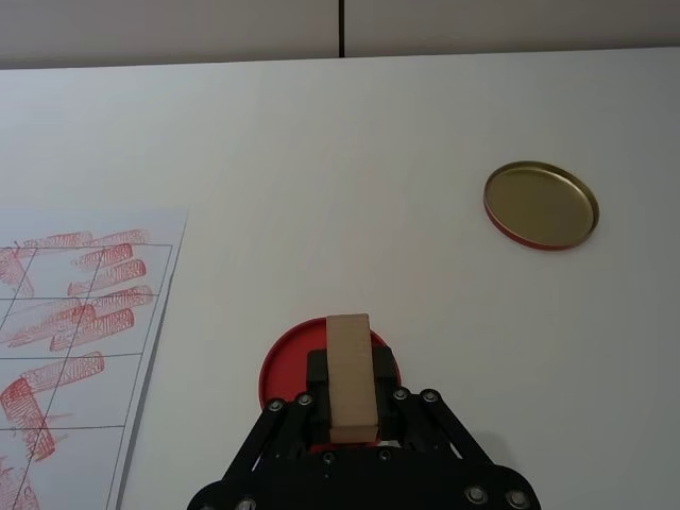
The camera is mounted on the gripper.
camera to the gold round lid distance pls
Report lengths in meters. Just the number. 0.310
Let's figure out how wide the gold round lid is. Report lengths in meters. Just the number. 0.082
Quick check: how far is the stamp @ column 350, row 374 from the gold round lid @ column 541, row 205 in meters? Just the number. 0.217
